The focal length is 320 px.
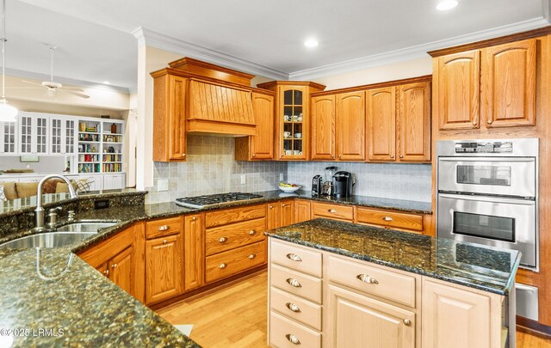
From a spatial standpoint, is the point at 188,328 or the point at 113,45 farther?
the point at 113,45

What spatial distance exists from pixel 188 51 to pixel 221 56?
426mm

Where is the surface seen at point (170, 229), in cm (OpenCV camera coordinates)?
(-98, 52, 299)

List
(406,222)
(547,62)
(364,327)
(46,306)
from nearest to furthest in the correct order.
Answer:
(46,306) → (364,327) → (547,62) → (406,222)

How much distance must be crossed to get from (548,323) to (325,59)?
3524mm

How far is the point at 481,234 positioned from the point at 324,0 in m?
2.42

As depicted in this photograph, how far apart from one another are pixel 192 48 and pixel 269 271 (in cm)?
275

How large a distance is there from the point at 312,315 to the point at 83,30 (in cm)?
378

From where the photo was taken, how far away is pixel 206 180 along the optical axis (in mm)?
4031

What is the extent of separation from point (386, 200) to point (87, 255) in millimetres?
3139

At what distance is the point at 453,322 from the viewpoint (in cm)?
142

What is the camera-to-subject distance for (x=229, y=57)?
159 inches

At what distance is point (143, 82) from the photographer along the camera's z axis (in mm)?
3365

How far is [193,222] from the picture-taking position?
3.17m

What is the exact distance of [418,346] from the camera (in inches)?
60.2

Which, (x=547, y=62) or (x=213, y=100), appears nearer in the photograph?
(x=547, y=62)

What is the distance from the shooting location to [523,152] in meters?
2.62

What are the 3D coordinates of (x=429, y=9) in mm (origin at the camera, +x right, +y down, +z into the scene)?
(1307, -1406, 2746)

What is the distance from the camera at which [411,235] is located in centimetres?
207

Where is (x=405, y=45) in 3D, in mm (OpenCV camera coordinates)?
(1488, -1464, 3684)

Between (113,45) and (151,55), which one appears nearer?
(151,55)

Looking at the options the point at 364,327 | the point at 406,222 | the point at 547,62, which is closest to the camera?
the point at 364,327

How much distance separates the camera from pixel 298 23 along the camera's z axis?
3084 millimetres
